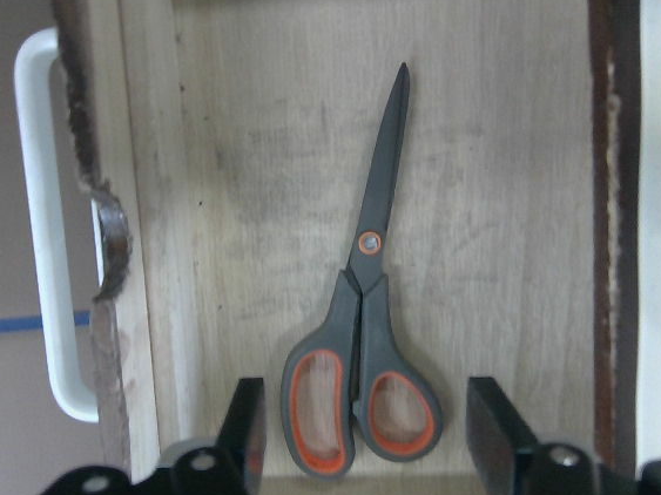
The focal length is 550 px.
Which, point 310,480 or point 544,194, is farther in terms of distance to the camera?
point 310,480

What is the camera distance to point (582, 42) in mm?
239

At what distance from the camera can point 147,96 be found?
21.9 centimetres

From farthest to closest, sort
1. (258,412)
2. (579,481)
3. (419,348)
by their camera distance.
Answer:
1. (419,348)
2. (258,412)
3. (579,481)

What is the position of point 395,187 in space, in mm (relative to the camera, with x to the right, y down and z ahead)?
(30, -28, 251)

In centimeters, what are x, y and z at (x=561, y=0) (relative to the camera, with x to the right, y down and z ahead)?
(10.0, -10.7, 23.7)

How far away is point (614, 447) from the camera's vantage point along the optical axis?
18.2cm

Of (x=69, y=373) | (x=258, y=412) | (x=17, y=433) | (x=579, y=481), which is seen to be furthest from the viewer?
(x=17, y=433)

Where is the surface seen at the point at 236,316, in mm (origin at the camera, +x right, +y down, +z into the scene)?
(-46, 33, 268)

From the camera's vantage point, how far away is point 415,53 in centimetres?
24.3

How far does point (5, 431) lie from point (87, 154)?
11.64 inches

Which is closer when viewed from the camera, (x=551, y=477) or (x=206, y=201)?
(x=551, y=477)

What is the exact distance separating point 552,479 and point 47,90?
0.754ft

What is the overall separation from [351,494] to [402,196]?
0.505ft

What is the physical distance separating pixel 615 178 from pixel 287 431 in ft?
0.609

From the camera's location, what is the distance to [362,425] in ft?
0.873

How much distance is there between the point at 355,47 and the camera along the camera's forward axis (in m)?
0.244

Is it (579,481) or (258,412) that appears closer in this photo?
(579,481)

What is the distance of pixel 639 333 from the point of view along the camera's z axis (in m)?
0.173

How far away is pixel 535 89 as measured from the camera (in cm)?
24.3

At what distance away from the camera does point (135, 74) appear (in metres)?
0.213

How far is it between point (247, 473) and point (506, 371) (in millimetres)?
185

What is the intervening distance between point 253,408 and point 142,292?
0.359 ft
